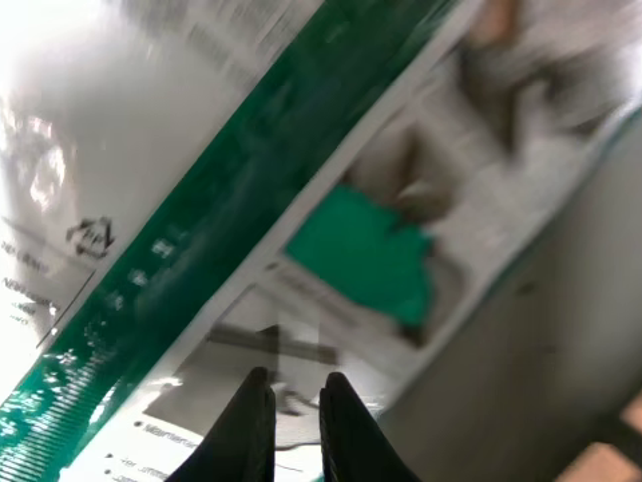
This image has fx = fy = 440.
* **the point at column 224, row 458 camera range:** 0.06 metres
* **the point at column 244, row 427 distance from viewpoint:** 0.07 metres
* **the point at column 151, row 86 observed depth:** 0.08 metres
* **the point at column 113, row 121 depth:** 0.08 metres
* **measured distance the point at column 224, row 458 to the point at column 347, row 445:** 0.02 metres
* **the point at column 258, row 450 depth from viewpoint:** 0.07 metres
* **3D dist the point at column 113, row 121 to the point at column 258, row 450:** 0.06 metres
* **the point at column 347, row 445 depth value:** 0.06 metres
